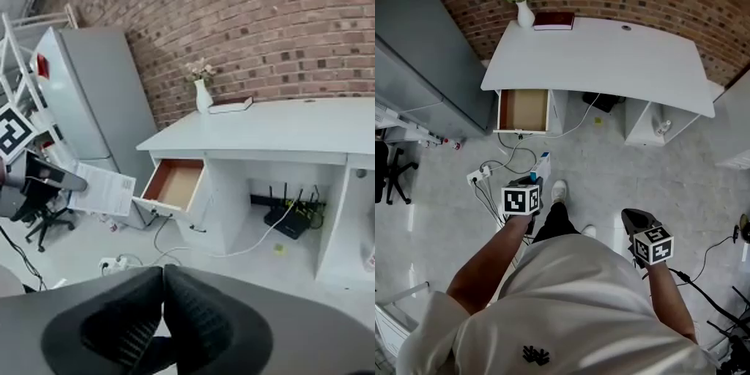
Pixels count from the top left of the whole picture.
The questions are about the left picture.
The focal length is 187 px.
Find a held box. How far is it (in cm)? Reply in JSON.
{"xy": [95, 190], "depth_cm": 34.2}
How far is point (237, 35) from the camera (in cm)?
86.6
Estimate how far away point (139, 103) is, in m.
1.366
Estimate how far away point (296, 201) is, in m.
1.079
